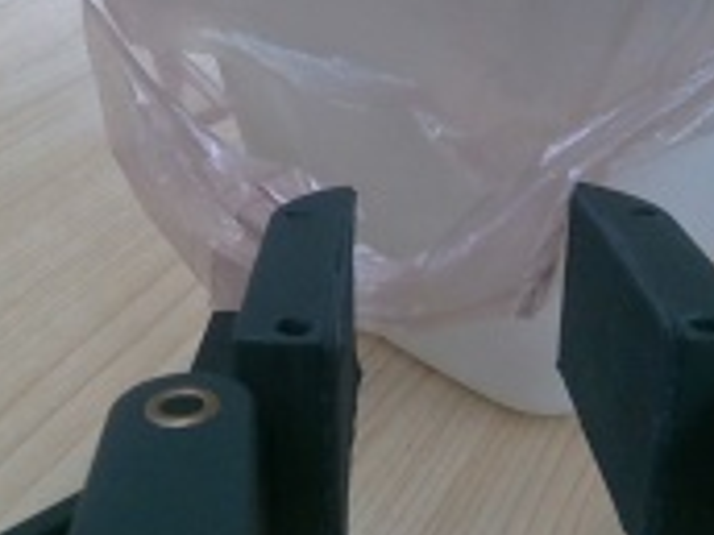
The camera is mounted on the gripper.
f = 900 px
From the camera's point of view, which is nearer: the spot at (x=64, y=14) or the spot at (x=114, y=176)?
The spot at (x=114, y=176).
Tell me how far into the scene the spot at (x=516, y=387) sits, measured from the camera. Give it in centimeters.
20.5 cm.
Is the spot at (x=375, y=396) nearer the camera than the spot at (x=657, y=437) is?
No.
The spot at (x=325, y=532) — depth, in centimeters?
7.9 cm.
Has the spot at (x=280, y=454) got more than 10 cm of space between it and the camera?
No.
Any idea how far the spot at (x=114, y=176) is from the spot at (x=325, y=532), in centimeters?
20.7 cm.
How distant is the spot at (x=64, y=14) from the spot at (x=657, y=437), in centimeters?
29.2 cm.
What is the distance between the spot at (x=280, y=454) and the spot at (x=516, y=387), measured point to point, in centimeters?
13.5 cm.
